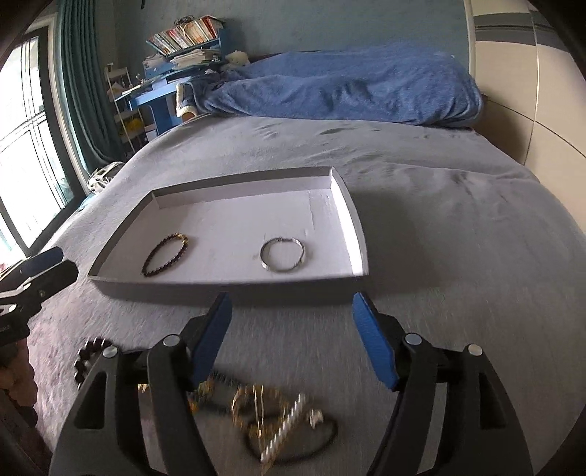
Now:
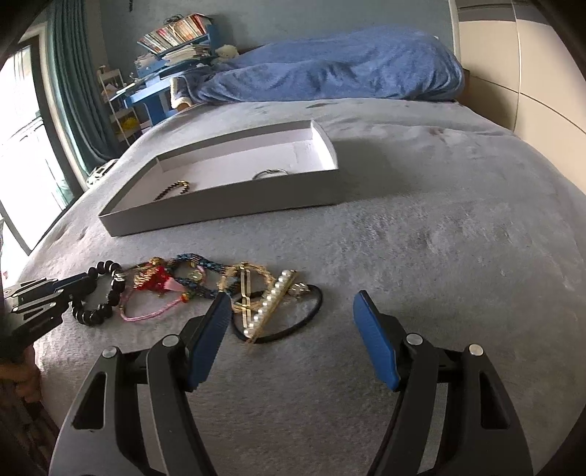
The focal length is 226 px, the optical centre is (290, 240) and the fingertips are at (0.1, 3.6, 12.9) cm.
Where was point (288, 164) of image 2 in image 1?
[302, 230]
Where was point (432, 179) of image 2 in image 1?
[462, 263]
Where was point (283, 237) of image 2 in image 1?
[298, 348]
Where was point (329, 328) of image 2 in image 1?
[342, 459]
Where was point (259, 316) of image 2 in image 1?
[275, 445]
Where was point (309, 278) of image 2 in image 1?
[325, 406]
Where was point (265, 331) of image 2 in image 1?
[280, 456]
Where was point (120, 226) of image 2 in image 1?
[111, 291]
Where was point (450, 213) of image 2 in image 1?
[475, 310]
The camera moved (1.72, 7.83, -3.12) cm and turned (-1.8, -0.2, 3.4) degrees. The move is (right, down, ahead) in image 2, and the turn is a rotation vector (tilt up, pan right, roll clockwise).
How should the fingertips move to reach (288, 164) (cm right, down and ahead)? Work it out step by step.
In image 1: (302, 230)
Lens distortion: small
With the camera's turn undone = (302, 230) rotated by (1.8, 0.2, -3.4) degrees = (302, 222)
Shift in y = 222 - 164 = 58 px
Pixels from centre = 222 - 240 = -18 px
Depth = (focal length × move down - pixels from centre × move ahead) / shift = (226 × 7.83 - (-18) × (-3.12)) / 58 = (1769.58 - 56.16) / 58 = 1713.42 / 58 = 29.5 cm
Right of the camera ≈ -0.3 cm
Down from the camera ≈ -10.3 cm
Offset = (right, down, depth) - fingertips = (-0.3, -10.3, 29.5) - (0.1, 3.6, 12.9) = (-0.4, -13.9, 16.6) cm
If I closed now, would that point be between the fingertips? no
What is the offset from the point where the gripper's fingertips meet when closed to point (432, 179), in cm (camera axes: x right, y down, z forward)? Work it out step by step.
In image 1: (462, 263)
Lens distortion: too large to triangulate
Depth by eye ≈ 22.8 cm
Right of the camera ≈ 17.3 cm
Down from the camera ≈ -7.4 cm
Offset = (right, down, depth) - fingertips = (17.3, -7.4, 22.8) - (0.1, 3.6, 12.9) = (17.2, -11.0, 9.9) cm
If I closed now, would that point be between the fingertips? no
